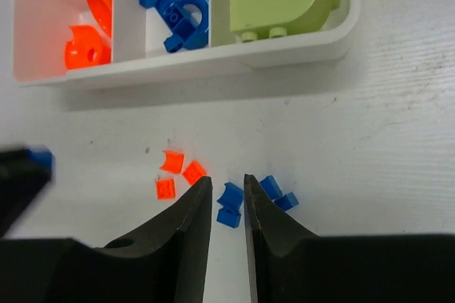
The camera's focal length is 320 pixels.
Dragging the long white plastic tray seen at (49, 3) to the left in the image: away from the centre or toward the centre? away from the centre
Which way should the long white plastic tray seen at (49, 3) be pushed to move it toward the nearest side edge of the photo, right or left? left
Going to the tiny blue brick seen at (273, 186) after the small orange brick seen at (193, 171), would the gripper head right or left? right
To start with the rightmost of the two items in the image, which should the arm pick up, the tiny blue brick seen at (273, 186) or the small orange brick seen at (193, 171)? the tiny blue brick
